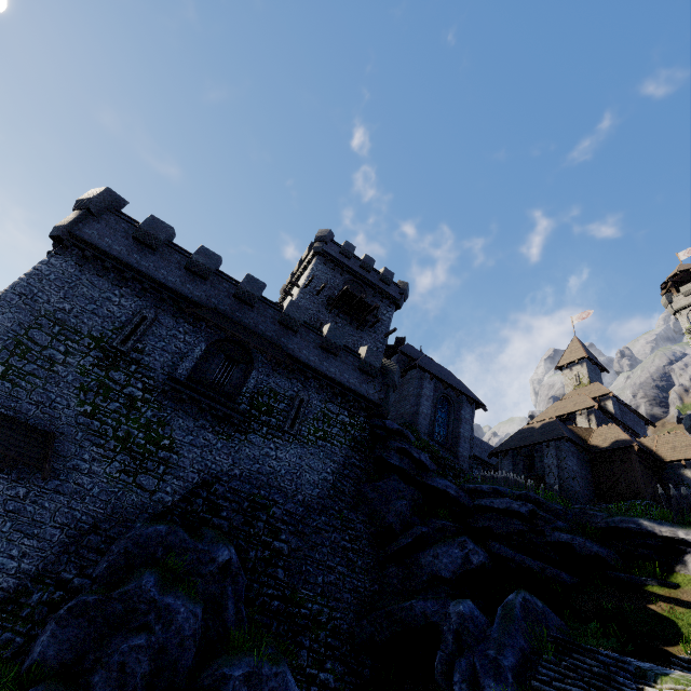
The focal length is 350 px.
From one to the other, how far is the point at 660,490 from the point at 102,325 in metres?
30.6

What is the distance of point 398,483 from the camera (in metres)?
19.8

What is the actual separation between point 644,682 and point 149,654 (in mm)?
14022

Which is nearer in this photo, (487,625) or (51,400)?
(487,625)

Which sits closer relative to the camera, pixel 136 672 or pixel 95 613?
pixel 136 672

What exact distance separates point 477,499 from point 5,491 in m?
21.1

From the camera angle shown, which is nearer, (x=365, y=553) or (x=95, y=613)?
(x=95, y=613)

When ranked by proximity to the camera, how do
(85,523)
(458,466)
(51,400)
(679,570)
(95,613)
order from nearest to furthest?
(95,613) < (85,523) < (51,400) < (679,570) < (458,466)

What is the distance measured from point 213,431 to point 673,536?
22.2 meters

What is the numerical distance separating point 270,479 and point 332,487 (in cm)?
348

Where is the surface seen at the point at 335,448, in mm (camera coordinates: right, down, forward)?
(-592, 5950, 19938)

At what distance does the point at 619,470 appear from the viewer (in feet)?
80.9

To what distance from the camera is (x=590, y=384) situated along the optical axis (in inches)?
1511

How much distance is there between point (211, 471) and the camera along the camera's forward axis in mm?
16234

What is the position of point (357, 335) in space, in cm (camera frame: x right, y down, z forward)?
(116, -96, 3225)

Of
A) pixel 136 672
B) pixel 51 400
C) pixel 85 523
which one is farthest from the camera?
pixel 51 400

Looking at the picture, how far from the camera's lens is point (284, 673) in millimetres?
11094

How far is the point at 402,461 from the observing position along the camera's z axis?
66.2ft

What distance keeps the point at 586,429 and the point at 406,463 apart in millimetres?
19380

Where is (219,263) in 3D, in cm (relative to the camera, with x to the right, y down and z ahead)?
(-761, -493, 2089)

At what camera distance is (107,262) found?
57.9 ft

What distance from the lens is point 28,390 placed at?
14.2m

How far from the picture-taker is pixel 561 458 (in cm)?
2566
